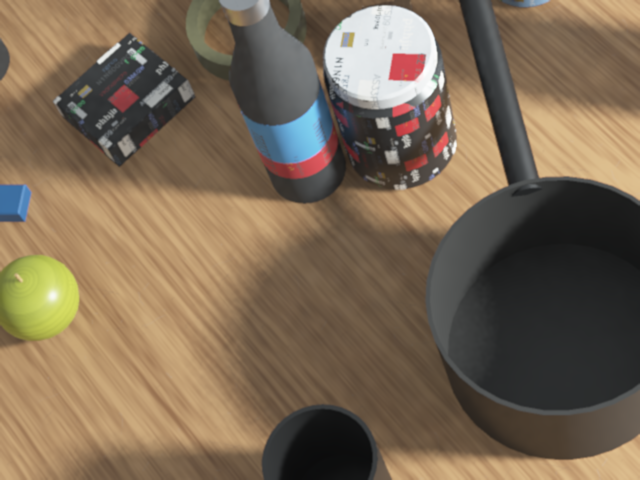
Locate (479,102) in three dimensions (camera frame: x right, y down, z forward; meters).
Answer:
(0.123, -0.106, 1.141)

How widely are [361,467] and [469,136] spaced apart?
0.273m

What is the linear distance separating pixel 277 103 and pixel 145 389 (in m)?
0.238

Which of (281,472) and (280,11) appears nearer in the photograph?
(281,472)

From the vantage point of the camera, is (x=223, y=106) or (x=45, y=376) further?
(x=223, y=106)

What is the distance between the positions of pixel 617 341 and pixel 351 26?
11.32 inches

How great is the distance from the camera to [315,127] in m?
1.049

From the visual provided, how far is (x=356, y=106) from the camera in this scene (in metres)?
1.024

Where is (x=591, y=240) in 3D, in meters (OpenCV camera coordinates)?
(0.194, 0.000, 1.056)

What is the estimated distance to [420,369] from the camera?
1.050 m

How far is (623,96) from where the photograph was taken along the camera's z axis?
1.121 m

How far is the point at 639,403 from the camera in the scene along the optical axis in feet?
3.084

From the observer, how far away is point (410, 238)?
1.099 metres

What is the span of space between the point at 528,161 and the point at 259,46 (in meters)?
0.198

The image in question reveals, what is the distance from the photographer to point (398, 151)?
1.062 m

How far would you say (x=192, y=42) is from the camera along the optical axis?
1186mm
